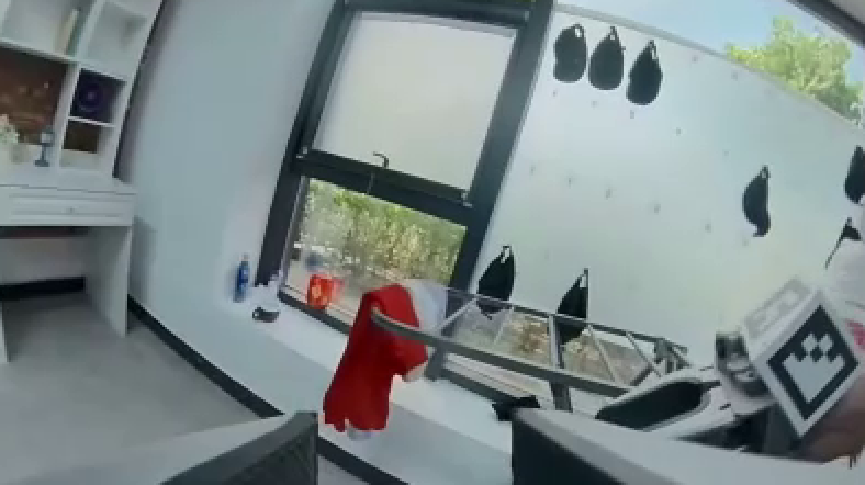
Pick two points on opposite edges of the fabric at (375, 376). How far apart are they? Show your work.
Real span ≈ 36.8 cm
Edge pixels: (356, 429), (412, 282)
Apparent span = √((412 − 356)² + (429 − 282)²) = 157 px
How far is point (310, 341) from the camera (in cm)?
127.0
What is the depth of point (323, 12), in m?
1.325
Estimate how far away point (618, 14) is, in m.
1.076
